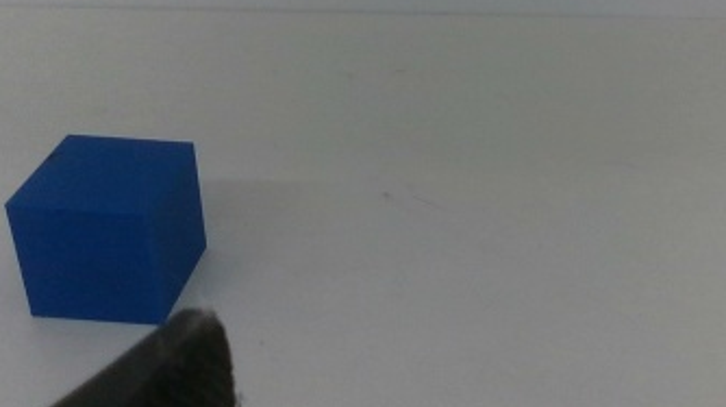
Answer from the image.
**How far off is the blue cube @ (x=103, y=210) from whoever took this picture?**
The range from the camera to the blue cube @ (x=103, y=210) is 34.9 centimeters.

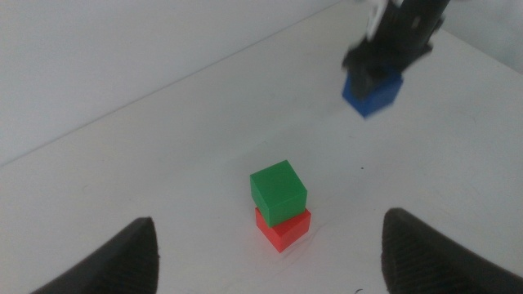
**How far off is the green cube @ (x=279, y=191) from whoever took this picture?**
The range from the camera to the green cube @ (x=279, y=191) is 41.1 centimeters.

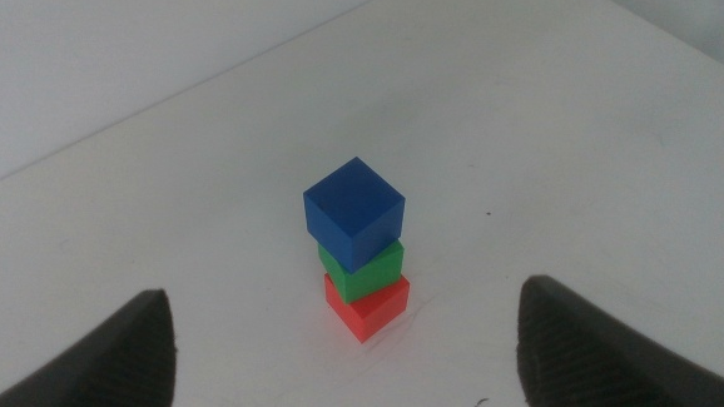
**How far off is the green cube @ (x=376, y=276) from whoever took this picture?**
The range from the camera to the green cube @ (x=376, y=276) is 42.5 centimeters.

